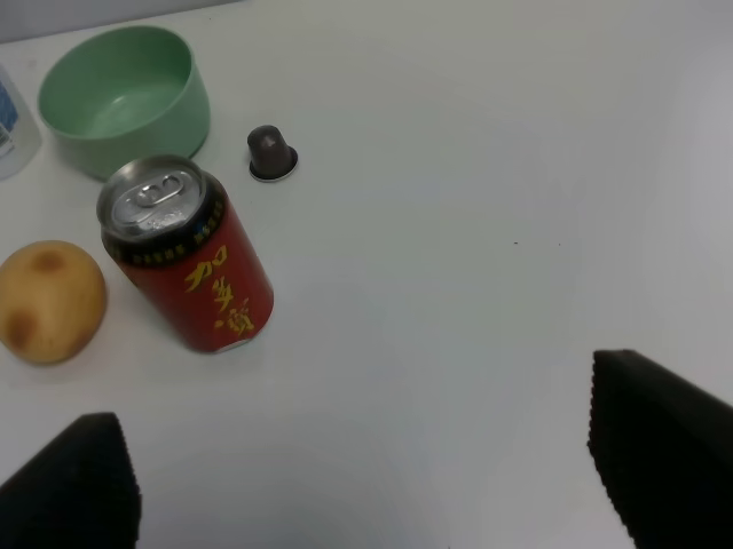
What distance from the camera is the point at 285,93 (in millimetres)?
555

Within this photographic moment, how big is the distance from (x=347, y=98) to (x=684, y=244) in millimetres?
266

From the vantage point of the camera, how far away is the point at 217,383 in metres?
0.404

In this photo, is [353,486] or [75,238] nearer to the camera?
[353,486]

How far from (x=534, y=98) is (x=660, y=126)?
0.292ft

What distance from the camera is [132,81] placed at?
0.561 meters

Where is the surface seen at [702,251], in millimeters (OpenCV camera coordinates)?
(198, -14, 419)

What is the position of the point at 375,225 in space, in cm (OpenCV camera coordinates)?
(0.4, -3.3, 46.1)

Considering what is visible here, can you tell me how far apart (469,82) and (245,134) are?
0.574 feet

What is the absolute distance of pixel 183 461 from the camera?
37.8cm

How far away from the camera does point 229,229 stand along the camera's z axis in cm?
35.6

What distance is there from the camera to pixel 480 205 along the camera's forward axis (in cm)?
46.1

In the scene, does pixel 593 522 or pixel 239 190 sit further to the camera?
pixel 239 190

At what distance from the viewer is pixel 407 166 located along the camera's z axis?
1.608 ft

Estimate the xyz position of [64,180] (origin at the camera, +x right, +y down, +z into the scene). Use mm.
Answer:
(-228, -71, 527)

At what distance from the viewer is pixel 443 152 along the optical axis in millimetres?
494

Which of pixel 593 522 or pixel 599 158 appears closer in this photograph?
pixel 593 522

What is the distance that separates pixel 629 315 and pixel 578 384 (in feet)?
0.180

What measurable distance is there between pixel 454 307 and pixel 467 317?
1.1cm

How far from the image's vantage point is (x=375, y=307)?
42.2cm

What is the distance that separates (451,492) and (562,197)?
0.688ft
